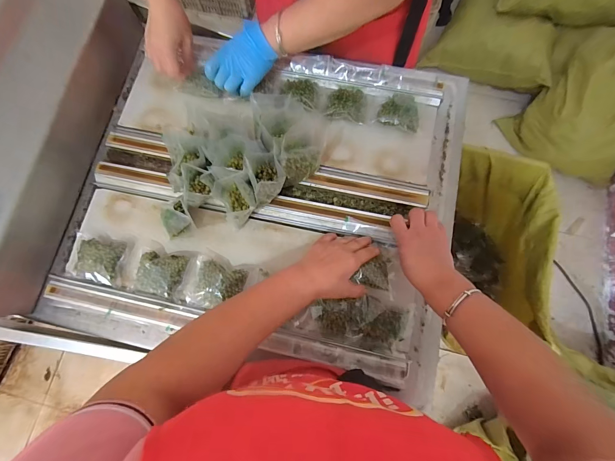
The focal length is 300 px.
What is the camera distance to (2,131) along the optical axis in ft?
1.65

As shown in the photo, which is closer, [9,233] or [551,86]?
[9,233]

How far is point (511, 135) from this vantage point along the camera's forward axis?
1.33 metres

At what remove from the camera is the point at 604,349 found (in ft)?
3.79

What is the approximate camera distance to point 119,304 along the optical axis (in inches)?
19.72

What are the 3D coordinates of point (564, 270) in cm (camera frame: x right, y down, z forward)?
(104.9, 16.3, 123.8)

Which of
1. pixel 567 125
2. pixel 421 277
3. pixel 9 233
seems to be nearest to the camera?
pixel 421 277

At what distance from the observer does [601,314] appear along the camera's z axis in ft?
3.89

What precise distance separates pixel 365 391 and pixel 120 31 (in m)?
0.75

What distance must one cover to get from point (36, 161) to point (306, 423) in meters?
0.58

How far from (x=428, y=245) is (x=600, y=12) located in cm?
140.7

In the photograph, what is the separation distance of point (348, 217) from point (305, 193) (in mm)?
100

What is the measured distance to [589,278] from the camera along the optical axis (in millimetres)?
1177

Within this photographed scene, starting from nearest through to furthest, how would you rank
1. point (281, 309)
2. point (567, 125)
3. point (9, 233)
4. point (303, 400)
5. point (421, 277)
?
point (303, 400) → point (281, 309) → point (421, 277) → point (9, 233) → point (567, 125)

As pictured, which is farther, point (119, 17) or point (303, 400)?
point (119, 17)

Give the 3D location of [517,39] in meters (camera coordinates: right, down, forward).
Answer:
(0.820, -0.743, 1.180)

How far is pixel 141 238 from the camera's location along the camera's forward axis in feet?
1.76

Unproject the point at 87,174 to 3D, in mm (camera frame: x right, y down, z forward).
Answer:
(-431, -109, 592)

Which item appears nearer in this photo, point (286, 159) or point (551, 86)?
point (286, 159)

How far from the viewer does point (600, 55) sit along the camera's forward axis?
40.33 inches

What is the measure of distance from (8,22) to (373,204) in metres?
0.72

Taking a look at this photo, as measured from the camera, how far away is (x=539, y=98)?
4.033ft

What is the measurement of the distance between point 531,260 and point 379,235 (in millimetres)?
428
